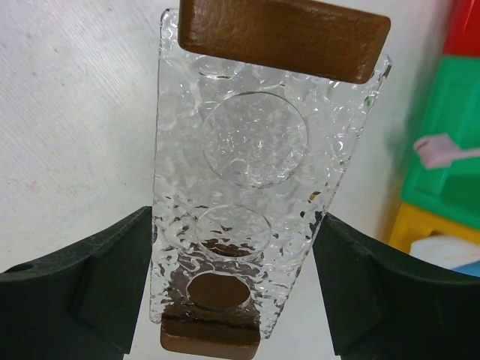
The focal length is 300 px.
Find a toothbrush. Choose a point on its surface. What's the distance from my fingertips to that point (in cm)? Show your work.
Where the fingertips would meet: pixel (232, 216), depth: about 14.9 cm
Toothbrush: pixel (439, 150), depth: about 21.0 cm
Ahead = object depth - fingertip depth = 21.0 - 14.9 = 6.1 cm
Right of the fingertips: about 14.7 cm
Down from the fingertips: about -3.9 cm
Distance = sqrt(ahead^2 + right^2 + down^2) = sqrt(6.1^2 + 14.7^2 + (-3.9)^2) = 16.4 cm
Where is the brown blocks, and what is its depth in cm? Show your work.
Location: (285, 34)
Edges: (179, 12), (380, 51)
Size in pixels = sqrt((380 - 179)^2 + (51 - 12)^2) = 205 px
Real size: about 6.3 cm
Depth = focal length * real size / size in pixels = 300 * 6.3 / 205 = 9.2 cm
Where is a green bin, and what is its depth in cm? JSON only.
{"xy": [442, 90], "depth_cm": 21.4}
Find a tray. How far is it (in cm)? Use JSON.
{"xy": [251, 142], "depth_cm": 11.2}
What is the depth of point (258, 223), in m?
0.133
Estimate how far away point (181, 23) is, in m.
0.087
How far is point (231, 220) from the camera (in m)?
0.132
